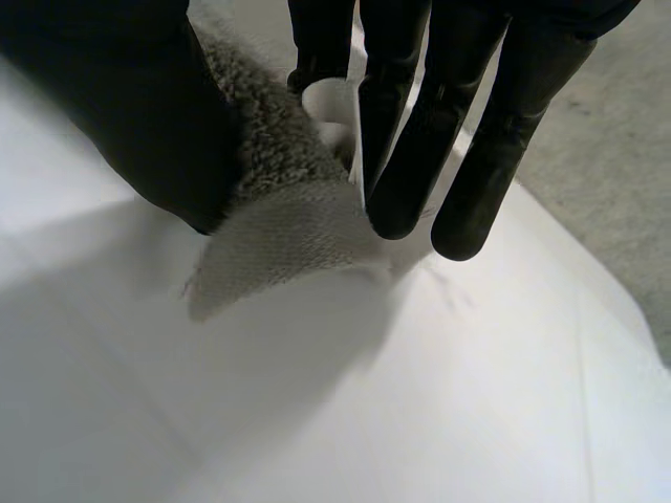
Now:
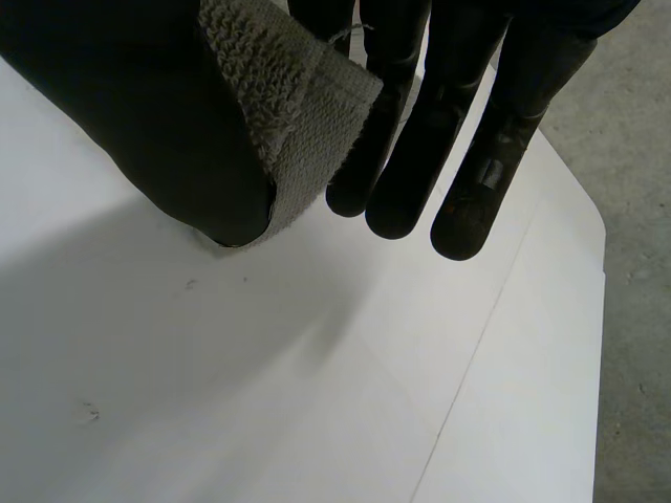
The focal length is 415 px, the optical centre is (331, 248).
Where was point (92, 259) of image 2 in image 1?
out of view
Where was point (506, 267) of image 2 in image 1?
[579, 404]
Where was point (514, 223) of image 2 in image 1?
[563, 330]
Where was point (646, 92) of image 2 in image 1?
[655, 157]
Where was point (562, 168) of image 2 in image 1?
[577, 246]
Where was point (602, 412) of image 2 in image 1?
out of view
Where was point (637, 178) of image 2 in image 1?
[665, 250]
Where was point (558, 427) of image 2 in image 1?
out of view
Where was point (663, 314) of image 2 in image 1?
out of view
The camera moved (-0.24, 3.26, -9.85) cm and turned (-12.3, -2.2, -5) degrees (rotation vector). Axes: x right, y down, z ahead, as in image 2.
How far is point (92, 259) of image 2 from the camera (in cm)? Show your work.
Match in image 1: out of view, so can't triangulate
Depth ≈ 14.5 cm
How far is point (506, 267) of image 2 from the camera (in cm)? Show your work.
Match in image 1: (579, 404)
Lens distortion: small
Without the rotation = (579, 404) rotated by (12.3, 2.2, 5) degrees = (575, 331)
Shift in x = 575 - 506 = 69 px
Pixels from centre = 575 - 331 = 244 px
Depth = (focal length × move right - pixels from centre × move ahead) / shift = (415 × (-0.24) - 244 × (-9.85)) / 69 = (-99.6 - (-2403.4)) / 69 = 2303.8 / 69 = 33.4 cm
